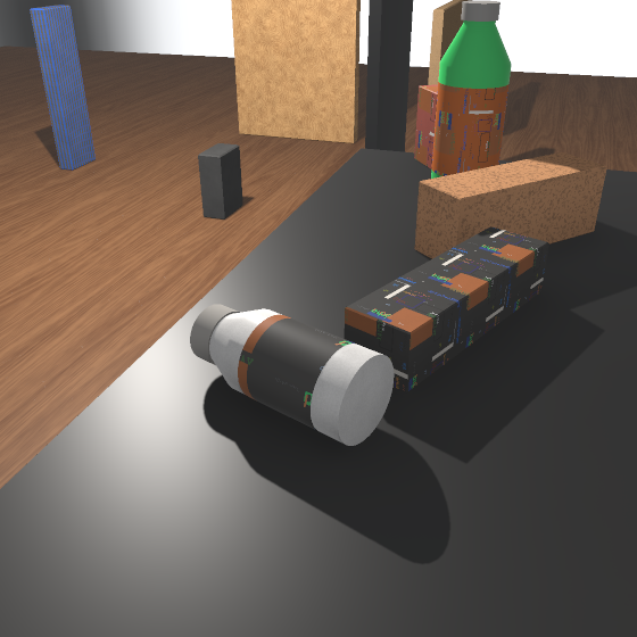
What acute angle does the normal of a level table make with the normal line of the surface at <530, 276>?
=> approximately 90°
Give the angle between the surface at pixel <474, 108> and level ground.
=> approximately 90°
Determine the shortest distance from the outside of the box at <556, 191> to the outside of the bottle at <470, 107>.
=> approximately 7 cm
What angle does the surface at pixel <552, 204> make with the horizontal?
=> approximately 90°
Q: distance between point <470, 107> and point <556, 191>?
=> approximately 12 cm
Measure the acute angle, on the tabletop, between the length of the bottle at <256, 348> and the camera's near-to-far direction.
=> approximately 51°
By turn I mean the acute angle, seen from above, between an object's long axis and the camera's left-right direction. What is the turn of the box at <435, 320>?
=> approximately 48°
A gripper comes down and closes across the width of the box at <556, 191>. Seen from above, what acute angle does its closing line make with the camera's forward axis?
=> approximately 30°
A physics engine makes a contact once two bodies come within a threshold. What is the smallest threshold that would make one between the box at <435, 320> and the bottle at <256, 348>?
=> approximately 2 cm
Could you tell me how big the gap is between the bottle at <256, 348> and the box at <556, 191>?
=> approximately 16 cm
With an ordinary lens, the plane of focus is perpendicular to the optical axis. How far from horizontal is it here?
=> approximately 61°
